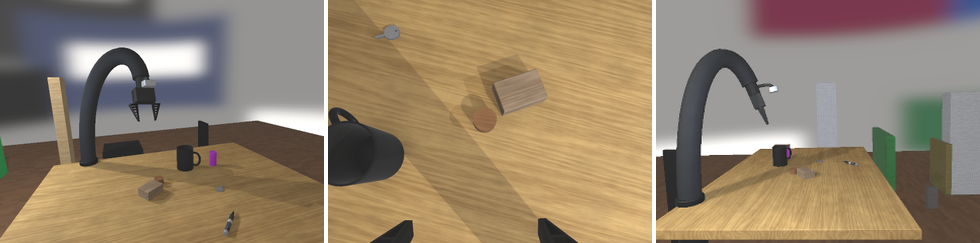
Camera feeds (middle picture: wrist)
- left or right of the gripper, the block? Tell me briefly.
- The block? right.
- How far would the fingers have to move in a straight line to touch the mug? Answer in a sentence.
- It measures 30.1 cm.
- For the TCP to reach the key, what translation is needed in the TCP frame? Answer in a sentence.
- You'd move 17.1 cm to the left, 17.0 cm up and 29.8 cm forward.
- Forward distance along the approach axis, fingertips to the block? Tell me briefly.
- 24.5 cm or so.
